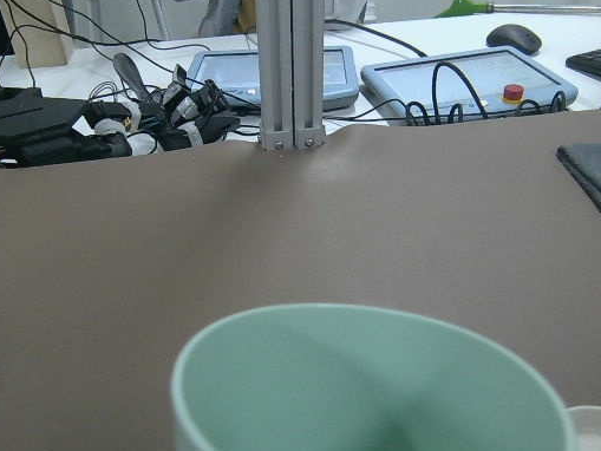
(1) How far is pixel 477,183 from where the picture was taken in meters? Digits only.
Solution: 0.537
(2) Looking at this photo, what's the depth of pixel 334,60 in meters? Digits only.
Solution: 1.039
(3) Is pixel 210,90 set back farther from the camera than pixel 319,259? Return a boolean.
Solution: True
(4) Pixel 216,409 is how far from the camera in meters? Digits only.
Solution: 0.139
(5) Along the viewing direction, how far away is pixel 235,329 in meters? Digits only.
Solution: 0.144
(6) If I'm looking through this camera, how far away is pixel 433,132 in meters? Digits only.
Solution: 0.625
(7) Please determine how far apart pixel 216,409 and pixel 210,90 are. Give it in meters. Digits only.
Solution: 0.758
